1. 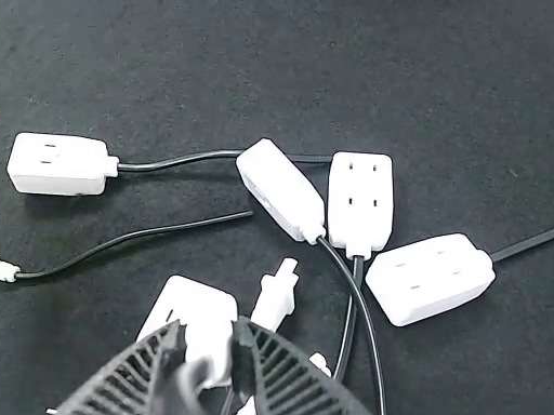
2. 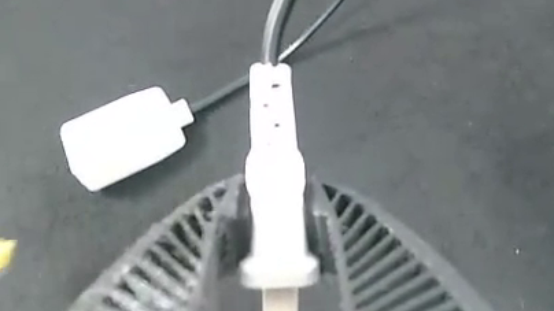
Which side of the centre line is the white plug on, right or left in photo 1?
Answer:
right
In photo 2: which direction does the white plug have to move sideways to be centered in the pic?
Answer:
right
